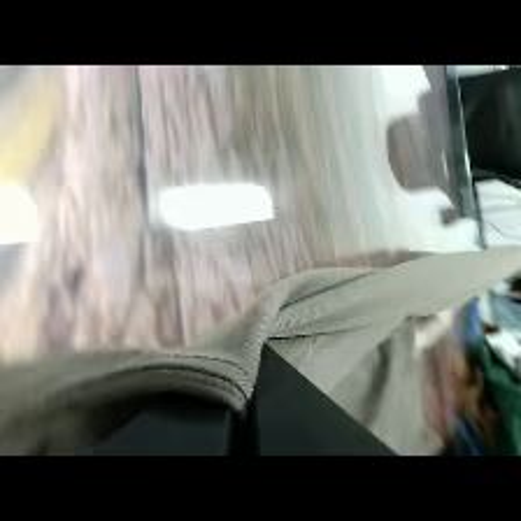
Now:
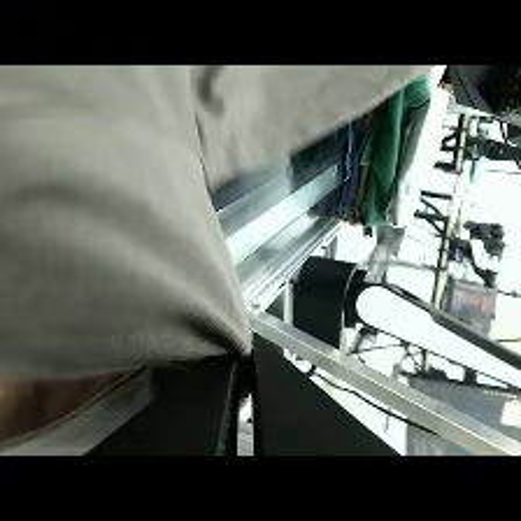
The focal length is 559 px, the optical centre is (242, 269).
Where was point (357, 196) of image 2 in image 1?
out of view
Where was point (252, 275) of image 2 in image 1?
out of view
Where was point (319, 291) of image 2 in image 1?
out of view
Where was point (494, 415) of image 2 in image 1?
out of view
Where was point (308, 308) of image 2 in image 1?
out of view
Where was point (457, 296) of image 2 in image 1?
out of view
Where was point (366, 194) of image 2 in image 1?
out of view
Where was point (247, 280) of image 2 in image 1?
out of view
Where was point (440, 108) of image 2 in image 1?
out of view
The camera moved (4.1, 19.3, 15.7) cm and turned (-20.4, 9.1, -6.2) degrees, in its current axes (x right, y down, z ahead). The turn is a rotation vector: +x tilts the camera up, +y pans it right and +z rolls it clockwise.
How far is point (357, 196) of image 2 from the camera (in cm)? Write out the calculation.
Match in image 1: out of view, so can't triangulate
Estimated depth ~ 95.9 cm
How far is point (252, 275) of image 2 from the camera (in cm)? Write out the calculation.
Match in image 1: out of view, so can't triangulate
Estimated depth ~ 67.9 cm
